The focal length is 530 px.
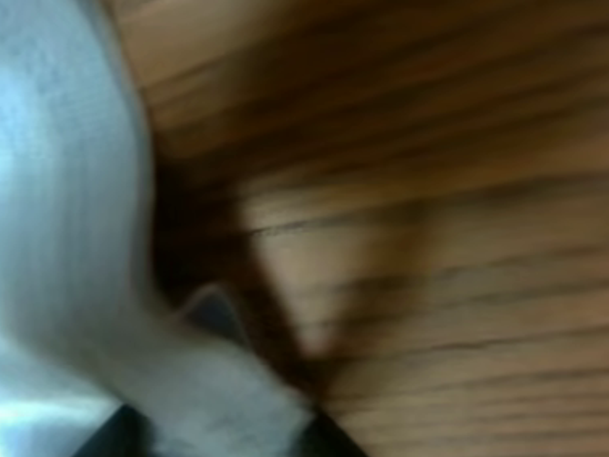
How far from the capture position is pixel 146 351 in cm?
7.8

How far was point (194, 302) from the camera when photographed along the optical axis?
0.257ft

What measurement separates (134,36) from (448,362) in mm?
66

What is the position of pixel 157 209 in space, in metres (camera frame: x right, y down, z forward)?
(-0.020, -0.003, 0.070)

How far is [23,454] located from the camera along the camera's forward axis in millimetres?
95

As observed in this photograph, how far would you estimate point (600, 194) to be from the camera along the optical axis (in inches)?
2.69

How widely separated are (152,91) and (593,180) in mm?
53

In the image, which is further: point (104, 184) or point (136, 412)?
point (136, 412)

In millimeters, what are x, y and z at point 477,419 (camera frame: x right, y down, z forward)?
(29, 33, 95)

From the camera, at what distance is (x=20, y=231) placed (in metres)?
0.067

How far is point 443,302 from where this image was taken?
3.12 inches

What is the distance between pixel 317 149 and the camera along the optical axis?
0.065 m

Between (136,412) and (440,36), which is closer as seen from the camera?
(440,36)

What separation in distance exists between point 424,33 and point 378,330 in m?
0.044

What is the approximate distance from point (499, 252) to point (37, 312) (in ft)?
0.215

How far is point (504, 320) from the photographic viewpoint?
81mm

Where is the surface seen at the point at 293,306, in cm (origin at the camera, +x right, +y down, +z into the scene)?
(-0.2, 1.2, 8.1)

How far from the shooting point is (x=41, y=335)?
0.245 feet

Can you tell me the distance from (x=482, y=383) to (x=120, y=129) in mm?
68

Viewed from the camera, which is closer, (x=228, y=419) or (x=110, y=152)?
(x=110, y=152)
